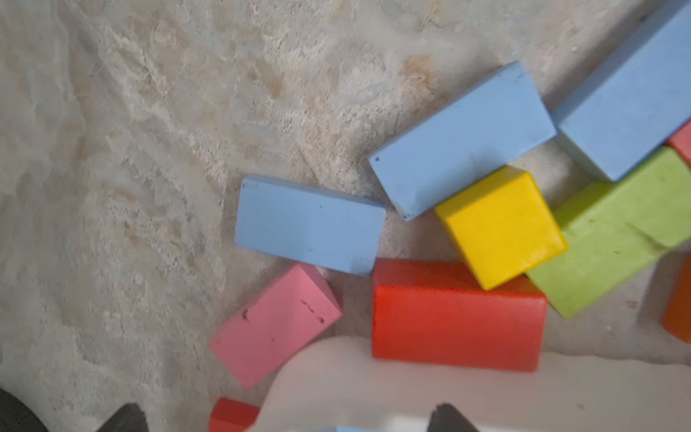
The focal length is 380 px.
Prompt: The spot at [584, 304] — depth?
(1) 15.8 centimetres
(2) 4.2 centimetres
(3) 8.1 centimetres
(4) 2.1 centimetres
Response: (1)

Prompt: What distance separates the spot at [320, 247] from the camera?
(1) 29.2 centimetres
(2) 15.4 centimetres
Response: (2)

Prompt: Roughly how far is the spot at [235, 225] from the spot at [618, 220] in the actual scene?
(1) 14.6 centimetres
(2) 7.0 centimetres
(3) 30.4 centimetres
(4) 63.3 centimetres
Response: (1)

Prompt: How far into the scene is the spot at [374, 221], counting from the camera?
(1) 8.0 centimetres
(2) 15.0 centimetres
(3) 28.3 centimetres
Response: (2)

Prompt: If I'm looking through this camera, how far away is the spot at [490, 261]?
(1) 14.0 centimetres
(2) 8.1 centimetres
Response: (1)

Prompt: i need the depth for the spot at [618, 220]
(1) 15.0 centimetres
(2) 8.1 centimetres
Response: (1)

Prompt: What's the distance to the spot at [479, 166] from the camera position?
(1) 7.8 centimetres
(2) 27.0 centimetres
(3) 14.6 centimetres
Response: (3)

